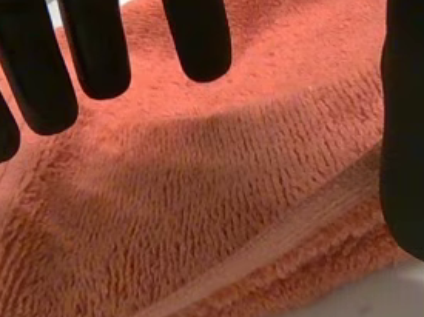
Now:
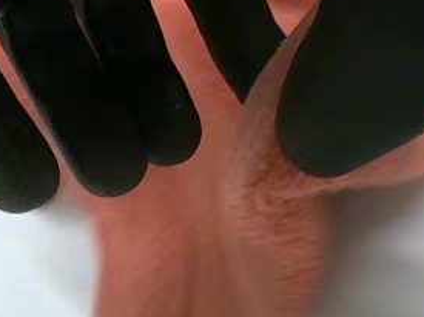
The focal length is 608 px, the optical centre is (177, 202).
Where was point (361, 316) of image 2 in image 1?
out of view
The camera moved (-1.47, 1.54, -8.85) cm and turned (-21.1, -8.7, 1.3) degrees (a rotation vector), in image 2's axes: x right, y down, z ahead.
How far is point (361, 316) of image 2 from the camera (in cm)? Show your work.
Match in image 1: out of view, so can't triangulate
Depth ≈ 18.6 cm
